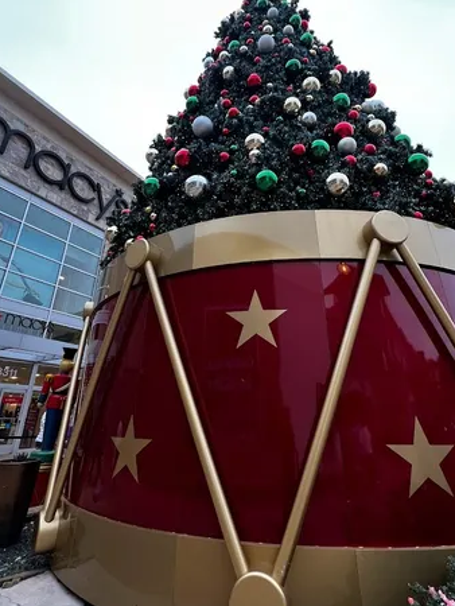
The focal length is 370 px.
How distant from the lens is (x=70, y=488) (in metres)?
3.55

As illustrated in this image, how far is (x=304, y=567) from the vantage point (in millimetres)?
2327

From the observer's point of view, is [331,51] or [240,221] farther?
[331,51]

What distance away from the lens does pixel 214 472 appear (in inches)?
97.5

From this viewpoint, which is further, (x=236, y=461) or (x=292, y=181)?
(x=292, y=181)

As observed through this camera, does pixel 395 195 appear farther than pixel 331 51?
No

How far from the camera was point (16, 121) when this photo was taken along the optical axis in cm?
1570

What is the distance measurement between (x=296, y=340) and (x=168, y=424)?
1.16m

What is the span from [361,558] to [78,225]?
18.2 meters

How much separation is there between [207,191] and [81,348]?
2.40 metres

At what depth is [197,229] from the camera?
3214mm

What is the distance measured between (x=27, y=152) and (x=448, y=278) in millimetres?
18046

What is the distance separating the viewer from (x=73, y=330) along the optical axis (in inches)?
669

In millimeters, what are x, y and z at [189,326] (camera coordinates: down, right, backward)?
(183, -313, -3031)

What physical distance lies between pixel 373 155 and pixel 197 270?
85.7 inches

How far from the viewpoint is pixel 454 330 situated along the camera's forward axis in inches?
105

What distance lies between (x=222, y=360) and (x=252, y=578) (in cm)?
129

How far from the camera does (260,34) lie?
207 inches

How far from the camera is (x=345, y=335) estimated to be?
8.33ft

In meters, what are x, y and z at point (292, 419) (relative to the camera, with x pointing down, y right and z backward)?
(0.78, 0.45, -2.56)

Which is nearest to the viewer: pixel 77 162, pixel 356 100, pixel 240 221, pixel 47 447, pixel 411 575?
pixel 411 575

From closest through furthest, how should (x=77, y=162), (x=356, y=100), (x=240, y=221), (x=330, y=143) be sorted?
(x=240, y=221) < (x=330, y=143) < (x=356, y=100) < (x=77, y=162)

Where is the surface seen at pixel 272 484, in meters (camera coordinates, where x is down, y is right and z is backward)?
(1.17, 0.30, -2.49)
